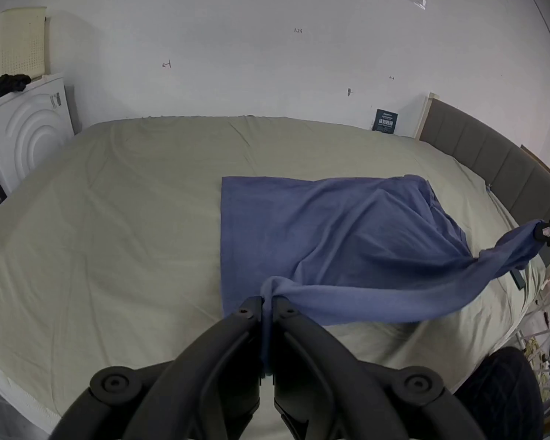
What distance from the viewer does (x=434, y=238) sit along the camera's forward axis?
1.294 feet

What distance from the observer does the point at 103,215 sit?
0.341 m

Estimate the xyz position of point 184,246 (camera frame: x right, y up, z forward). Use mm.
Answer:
(-151, -45, 327)

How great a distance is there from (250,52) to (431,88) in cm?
120.4

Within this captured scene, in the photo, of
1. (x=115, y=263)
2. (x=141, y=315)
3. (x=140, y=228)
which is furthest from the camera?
(x=140, y=228)

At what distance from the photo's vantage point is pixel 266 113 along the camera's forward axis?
102.0 cm

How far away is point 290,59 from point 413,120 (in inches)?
36.47

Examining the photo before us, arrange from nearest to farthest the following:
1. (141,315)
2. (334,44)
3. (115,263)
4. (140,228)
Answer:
(141,315) → (115,263) → (140,228) → (334,44)

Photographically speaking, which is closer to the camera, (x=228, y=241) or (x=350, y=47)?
(x=228, y=241)

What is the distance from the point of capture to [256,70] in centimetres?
86.1

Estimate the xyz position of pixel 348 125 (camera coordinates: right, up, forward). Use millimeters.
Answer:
(448, 560, 1130)

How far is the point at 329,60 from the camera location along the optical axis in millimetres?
863

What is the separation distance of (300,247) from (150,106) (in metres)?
1.088

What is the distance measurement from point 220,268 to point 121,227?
215mm

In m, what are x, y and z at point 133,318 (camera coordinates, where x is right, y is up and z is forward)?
(-0.190, -0.137, 0.225)

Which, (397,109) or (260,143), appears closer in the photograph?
(260,143)

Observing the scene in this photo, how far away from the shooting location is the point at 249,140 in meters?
0.680

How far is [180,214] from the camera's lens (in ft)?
1.245

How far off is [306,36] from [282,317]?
1.172 meters

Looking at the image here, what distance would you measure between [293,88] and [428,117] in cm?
90.3

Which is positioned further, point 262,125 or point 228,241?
point 262,125

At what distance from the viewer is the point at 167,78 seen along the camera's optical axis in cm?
80.2

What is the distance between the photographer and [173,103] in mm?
895
